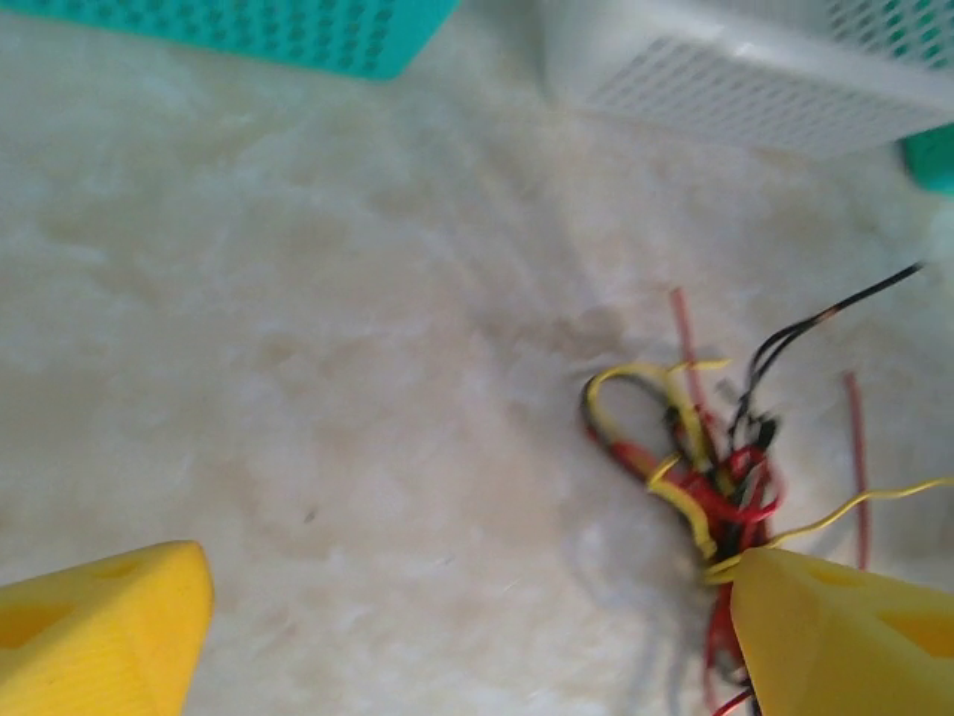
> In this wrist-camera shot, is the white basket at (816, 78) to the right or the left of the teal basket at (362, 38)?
right
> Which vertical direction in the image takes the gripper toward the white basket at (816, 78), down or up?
up
